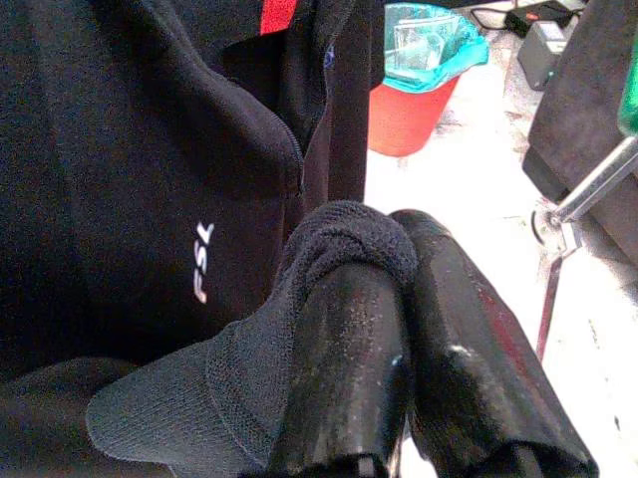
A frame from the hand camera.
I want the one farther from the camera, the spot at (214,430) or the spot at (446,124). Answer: spot at (446,124)
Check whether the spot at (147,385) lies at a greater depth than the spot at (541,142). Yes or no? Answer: No.
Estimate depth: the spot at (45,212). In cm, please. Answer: 11.8
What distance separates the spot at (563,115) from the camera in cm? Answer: 80.4
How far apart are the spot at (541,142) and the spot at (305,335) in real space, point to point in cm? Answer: 97.0
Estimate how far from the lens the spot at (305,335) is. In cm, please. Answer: 6.2
